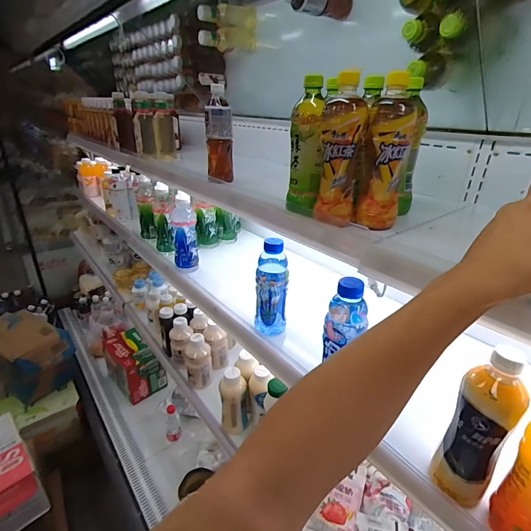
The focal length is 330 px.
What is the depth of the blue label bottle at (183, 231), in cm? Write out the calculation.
Edges: (181, 191), (186, 271)
Physical size ~ 23.2 cm
Size in pixels = sqrt((186 - 181)**2 + (271 - 191)**2) = 80 px
Depth = focal length * physical size / size in pixels = 330 * 23.2 / 80 = 95.7 cm
